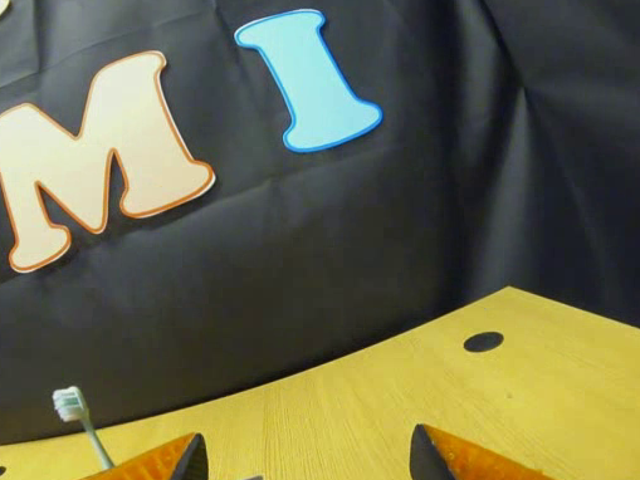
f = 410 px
[request] How much farther into the scene does point x=44, y=32 lie than point x=497, y=420?
[reply] around 16.3 centimetres
[request] Estimate how far from the lens point x=79, y=77 is.
[reply] around 48.2 centimetres
[request] How much distance separates the camera from point x=335, y=380?
[reply] around 50.2 centimetres
[request] Report the depth value at point x=53, y=50.
[reply] around 47.0 centimetres
